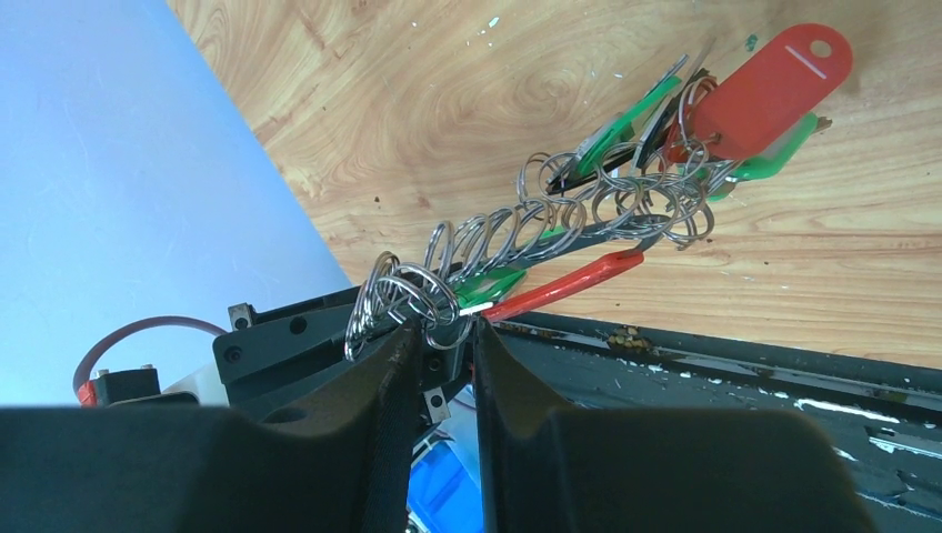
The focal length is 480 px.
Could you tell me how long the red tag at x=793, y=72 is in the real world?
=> Around 4.8 cm, longest side.
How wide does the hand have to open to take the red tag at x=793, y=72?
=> That'd be about 2.3 cm.
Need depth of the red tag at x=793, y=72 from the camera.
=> 13.9 cm or so.
